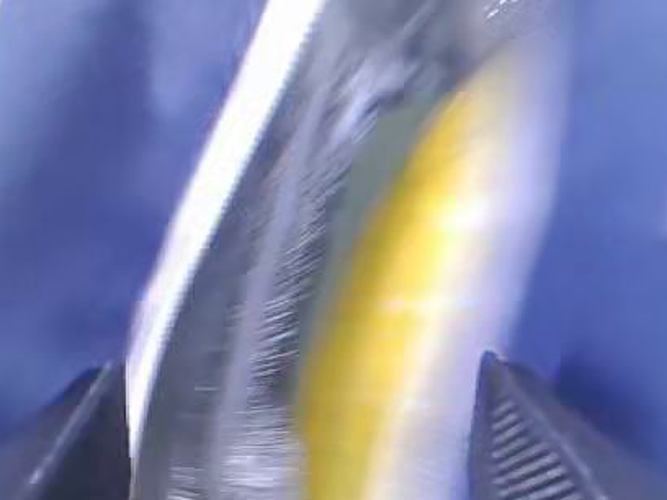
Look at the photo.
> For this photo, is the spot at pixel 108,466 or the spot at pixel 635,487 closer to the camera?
the spot at pixel 635,487
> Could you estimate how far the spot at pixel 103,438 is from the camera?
4.1 inches
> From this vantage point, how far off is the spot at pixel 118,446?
4.5 inches
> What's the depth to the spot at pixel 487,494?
4.4 inches
